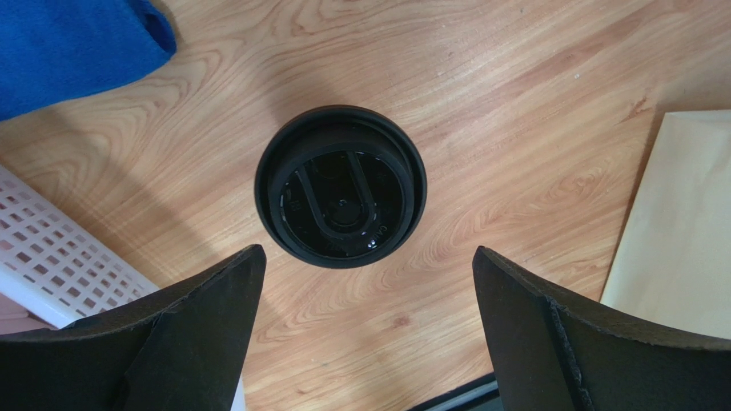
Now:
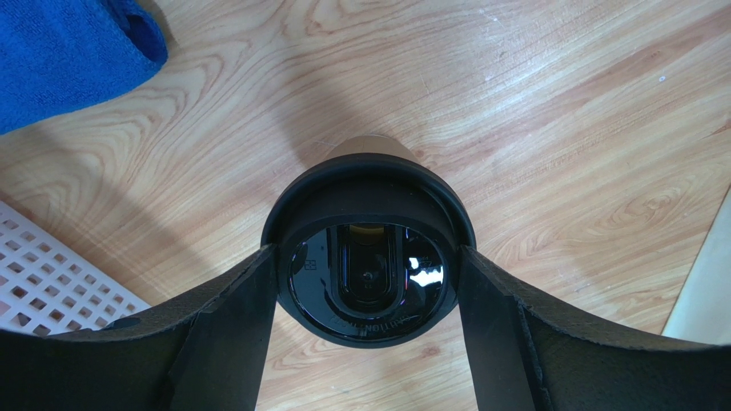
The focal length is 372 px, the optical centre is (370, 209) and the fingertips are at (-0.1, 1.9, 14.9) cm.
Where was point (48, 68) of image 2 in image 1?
[77, 54]
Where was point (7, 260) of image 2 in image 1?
[12, 229]
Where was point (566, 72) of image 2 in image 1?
[502, 69]
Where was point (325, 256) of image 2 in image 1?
[307, 193]
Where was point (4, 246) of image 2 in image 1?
[10, 217]
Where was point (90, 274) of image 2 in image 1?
[93, 244]
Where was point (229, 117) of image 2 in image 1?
[226, 103]
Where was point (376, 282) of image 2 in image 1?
[349, 207]
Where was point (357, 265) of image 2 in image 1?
[332, 195]
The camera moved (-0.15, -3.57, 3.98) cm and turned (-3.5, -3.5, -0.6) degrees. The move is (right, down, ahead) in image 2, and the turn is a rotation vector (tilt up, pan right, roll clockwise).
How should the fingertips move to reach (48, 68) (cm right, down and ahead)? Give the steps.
In image 1: (77, 54)
Lens distortion: small
Without the rotation = (77, 54) rotated by (3.5, 3.5, 0.6) degrees = (107, 31)
Disparity in x = 107 − 48 = 59 px
Pixels from centre = 107 − 370 = -263 px
Depth = (focal length × move right − pixels from centre × move ahead) ÷ disparity = (372 × (-0.15) − (-263) × 3.98) ÷ 59 = (-55.8 − (-1046.74)) ÷ 59 = 990.94 ÷ 59 = 16.8 cm
Right of the camera ≈ -14.7 cm
Down from the camera ≈ -6.5 cm
From the fingertips = (right, down, depth) − fingertips = (-14.7, -6.5, 16.8) − (-0.1, 1.9, 14.9) = (-14.6, -8.4, 1.9) cm
Between the fingers? no
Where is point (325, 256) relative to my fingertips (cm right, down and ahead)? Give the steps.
In image 1: (307, 193)
Lens distortion: small
Without the rotation = (307, 193) rotated by (3.5, 3.5, 0.6) degrees = (330, 170)
Disparity in y = 170 − 256 = -86 px
Pixels from centre = 170 − 209 = -39 px
Depth = (focal length × move down − pixels from centre × move ahead) ÷ disparity = (372 × (-3.57) − (-39) × 3.98) ÷ (-86) = (-1328.04 − (-155.22)) ÷ (-86) = -1172.82 ÷ (-86) = 13.6 cm
Right of the camera = (x − centre x) × depth ÷ focal length = (325 − 370) × 13.6 ÷ 372 = -1.6 cm
Down from the camera = (y − centre y) × depth ÷ focal length = (256 − 209) × 13.6 ÷ 372 = 1.7 cm
From the fingertips = (right, down, depth) − fingertips = (-1.6, 1.7, 13.6) − (-0.1, 1.9, 14.9) = (-1.5, -0.2, -1.3) cm
Between the fingers? maybe
